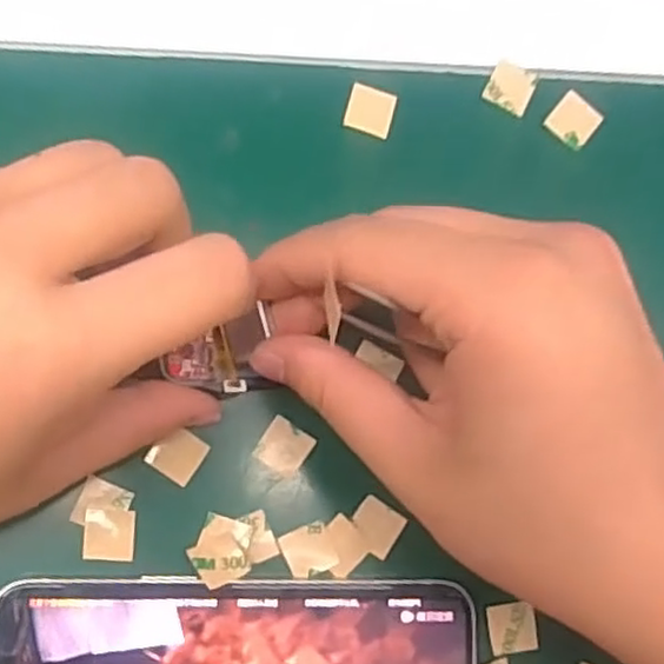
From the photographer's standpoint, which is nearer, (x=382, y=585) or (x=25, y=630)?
(x=25, y=630)

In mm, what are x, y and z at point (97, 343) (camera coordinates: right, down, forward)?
(-50, 2, 166)

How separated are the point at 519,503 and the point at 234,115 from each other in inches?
6.09

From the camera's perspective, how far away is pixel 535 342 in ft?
0.585

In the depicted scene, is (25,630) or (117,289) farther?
(25,630)

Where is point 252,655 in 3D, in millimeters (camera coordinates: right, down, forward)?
(-23, 95, 227)

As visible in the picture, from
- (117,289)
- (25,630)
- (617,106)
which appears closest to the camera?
(117,289)

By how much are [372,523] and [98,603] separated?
0.289ft

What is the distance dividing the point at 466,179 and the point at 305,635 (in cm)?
15.8

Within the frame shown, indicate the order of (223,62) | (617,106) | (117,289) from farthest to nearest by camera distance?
(617,106), (223,62), (117,289)

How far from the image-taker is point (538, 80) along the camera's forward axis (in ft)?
0.970

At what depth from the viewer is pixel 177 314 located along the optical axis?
177 millimetres

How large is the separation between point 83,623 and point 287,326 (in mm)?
105

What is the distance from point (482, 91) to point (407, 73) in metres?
0.026

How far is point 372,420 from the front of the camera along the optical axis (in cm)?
21.2

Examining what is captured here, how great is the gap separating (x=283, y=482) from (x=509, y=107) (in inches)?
5.78

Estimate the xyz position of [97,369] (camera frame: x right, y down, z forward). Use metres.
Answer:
(-0.051, 0.008, 0.167)

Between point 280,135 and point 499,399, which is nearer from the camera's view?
point 499,399

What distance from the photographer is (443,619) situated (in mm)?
244

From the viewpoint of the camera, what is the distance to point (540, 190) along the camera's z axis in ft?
0.957

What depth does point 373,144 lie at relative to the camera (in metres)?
0.278

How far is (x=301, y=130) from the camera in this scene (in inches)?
10.71

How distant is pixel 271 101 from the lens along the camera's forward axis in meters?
0.271
